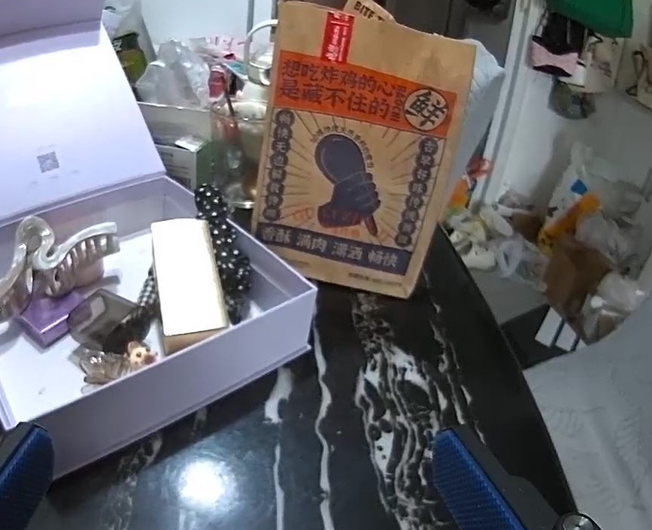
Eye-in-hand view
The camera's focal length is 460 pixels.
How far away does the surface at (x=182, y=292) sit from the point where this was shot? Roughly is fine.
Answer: Roughly 12 inches.
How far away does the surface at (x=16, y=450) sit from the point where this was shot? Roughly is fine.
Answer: Roughly 3 inches.
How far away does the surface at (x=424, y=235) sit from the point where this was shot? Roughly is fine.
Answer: Roughly 15 inches.
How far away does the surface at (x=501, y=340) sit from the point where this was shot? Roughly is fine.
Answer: Roughly 16 inches.
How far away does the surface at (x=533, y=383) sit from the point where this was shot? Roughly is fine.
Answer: Roughly 29 inches.
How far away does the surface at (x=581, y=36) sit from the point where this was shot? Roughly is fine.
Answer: Roughly 62 inches.
